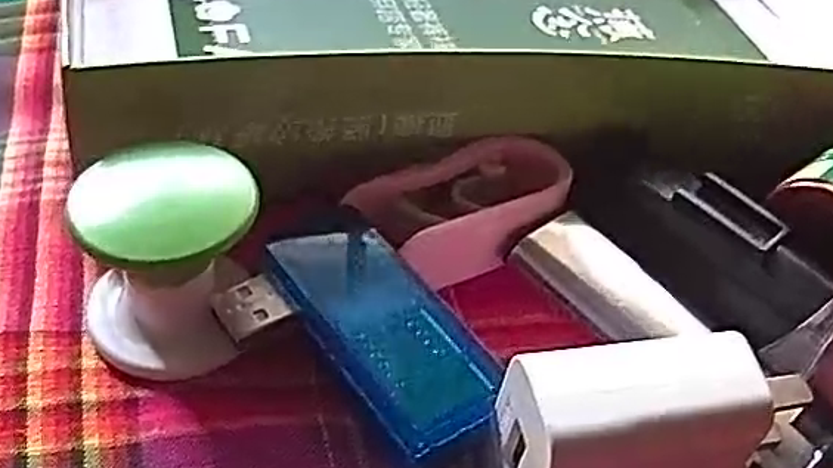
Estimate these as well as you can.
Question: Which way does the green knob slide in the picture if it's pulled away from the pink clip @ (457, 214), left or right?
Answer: left

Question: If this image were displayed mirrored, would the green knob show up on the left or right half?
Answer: right

